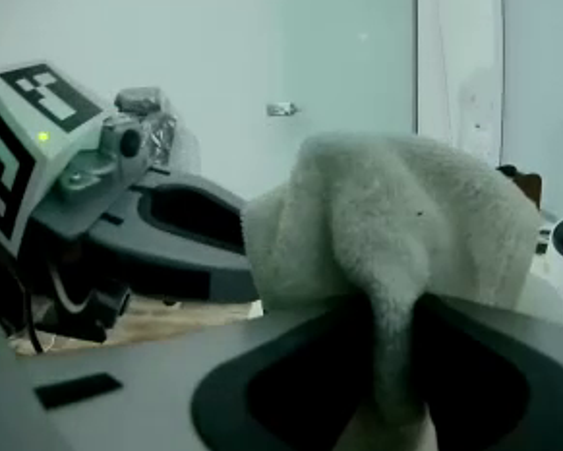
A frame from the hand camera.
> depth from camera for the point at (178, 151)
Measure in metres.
2.09
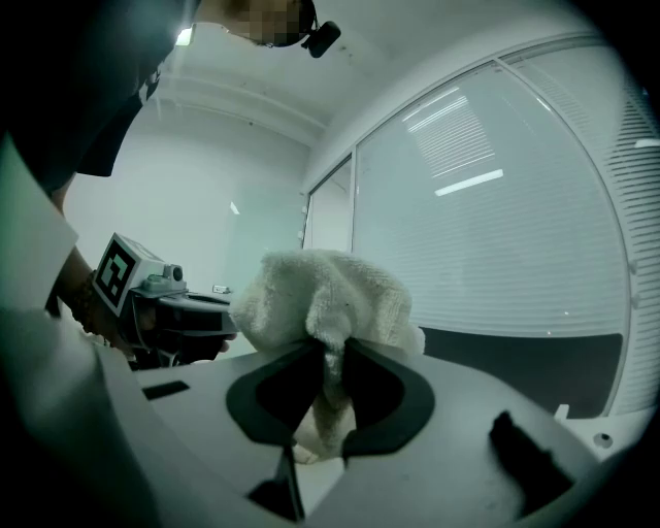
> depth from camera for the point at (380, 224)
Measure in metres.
0.86
